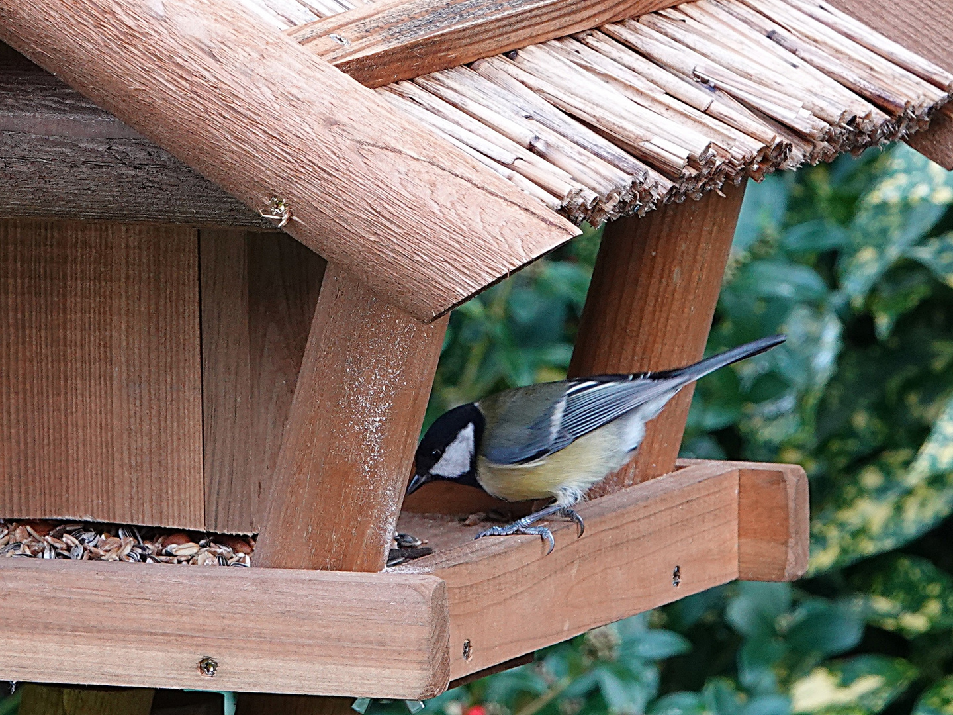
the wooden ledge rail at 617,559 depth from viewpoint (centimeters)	63.9
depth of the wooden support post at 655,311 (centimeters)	68.7
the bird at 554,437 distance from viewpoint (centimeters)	67.0
